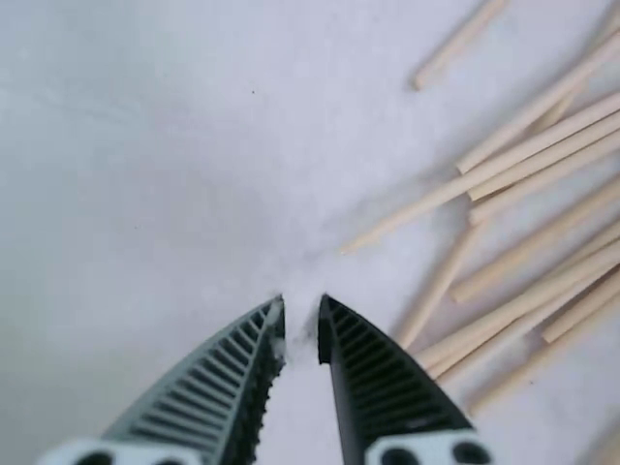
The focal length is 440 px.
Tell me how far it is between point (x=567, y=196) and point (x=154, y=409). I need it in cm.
Between point (x=567, y=196) and point (x=154, y=409), the distance is 15.6 centimeters.
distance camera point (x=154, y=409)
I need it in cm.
In this image, the depth of point (x=154, y=409) is roughly 8.6 centimeters.
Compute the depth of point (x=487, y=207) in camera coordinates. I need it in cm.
The range from the camera to point (x=487, y=207) is 16.1 centimeters.
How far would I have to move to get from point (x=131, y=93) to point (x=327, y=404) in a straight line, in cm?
As the crow flies, point (x=131, y=93) to point (x=327, y=404) is 14.2 centimeters.
